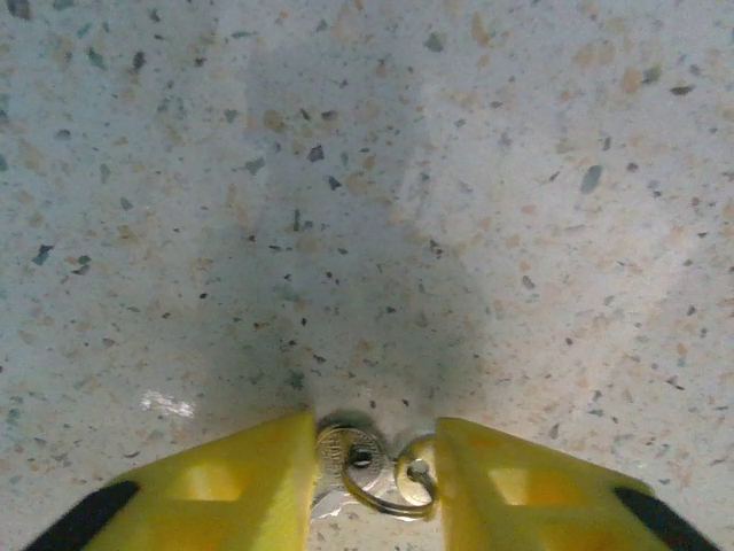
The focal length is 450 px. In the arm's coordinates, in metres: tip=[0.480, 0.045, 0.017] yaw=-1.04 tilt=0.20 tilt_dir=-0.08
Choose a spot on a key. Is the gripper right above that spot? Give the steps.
Key: at (348, 450)
Going straight down, the gripper lands at: (371, 430)
Gap right in the image ≈ -0.005 m
Gap up in the image ≈ -0.005 m
Image right, in the arm's axes = (cos(yaw), sin(yaw)) = (cos(-1.04), sin(-1.04)) = (0.506, -0.862)
Image up, in the arm's axes = (-sin(yaw), cos(yaw)) = (0.862, 0.506)
Move = gap right × image right + gap up × image up = -0.005 × (0.506, -0.862) + (-0.005) × (0.862, 0.506) = (-0.007, 0.002) m
New position = tip + move = (0.480, 0.045) + (-0.007, 0.002) = (0.473, 0.047) m
Distance to move = √((-0.007)² + 0.002²) = 0.007 m
Lined up (within 0.02 m)? 0.007 < 0.02, so yes
